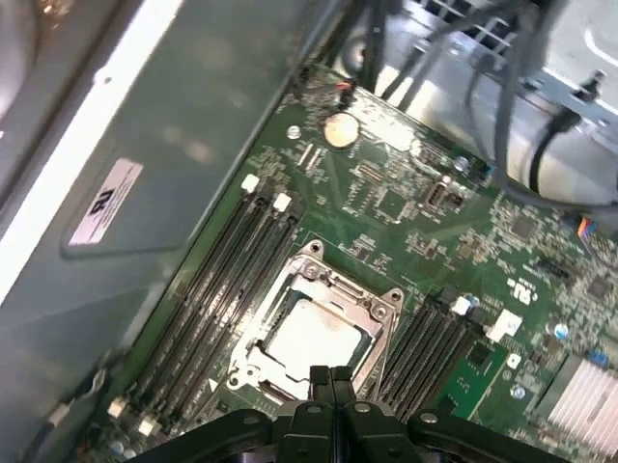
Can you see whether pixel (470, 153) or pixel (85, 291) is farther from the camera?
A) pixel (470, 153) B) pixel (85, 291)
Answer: A
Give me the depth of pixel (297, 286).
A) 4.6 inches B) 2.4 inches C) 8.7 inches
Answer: C
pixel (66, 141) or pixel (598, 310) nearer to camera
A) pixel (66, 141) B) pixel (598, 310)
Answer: A
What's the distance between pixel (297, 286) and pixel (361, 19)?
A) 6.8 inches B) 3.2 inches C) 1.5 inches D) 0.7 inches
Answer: A
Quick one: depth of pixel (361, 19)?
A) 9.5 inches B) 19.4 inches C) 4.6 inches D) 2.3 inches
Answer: A
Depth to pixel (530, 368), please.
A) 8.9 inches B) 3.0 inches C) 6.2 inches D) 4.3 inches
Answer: A
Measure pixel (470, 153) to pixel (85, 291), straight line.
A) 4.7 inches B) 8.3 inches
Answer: B
